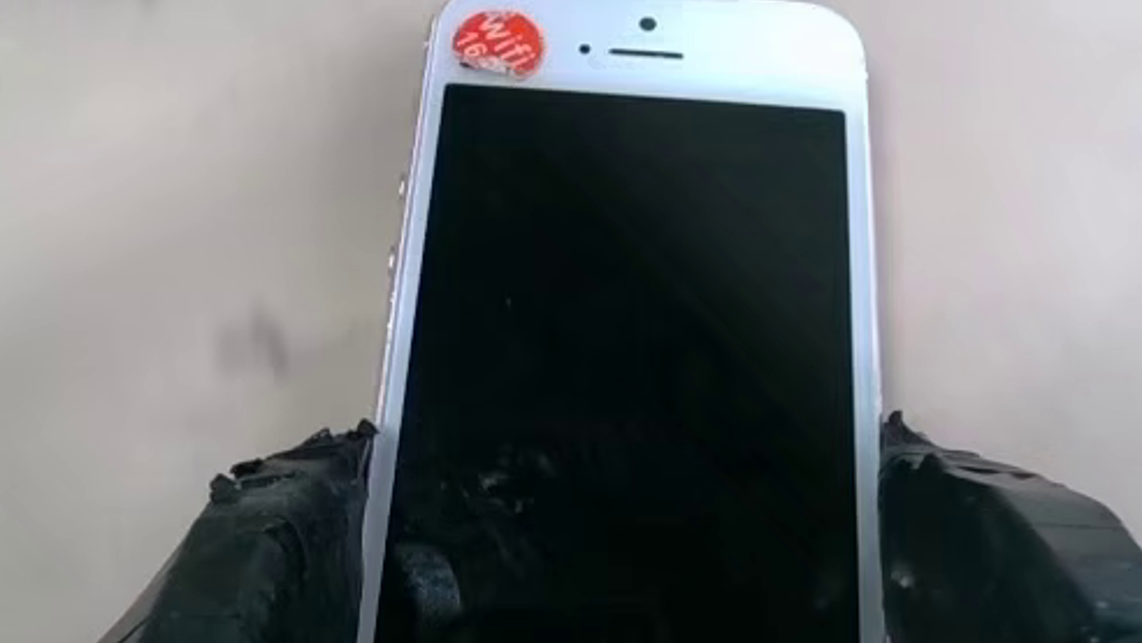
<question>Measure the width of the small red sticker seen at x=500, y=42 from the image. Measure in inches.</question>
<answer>about 0.4in</answer>
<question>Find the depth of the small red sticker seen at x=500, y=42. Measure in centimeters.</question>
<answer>about 11.6cm</answer>
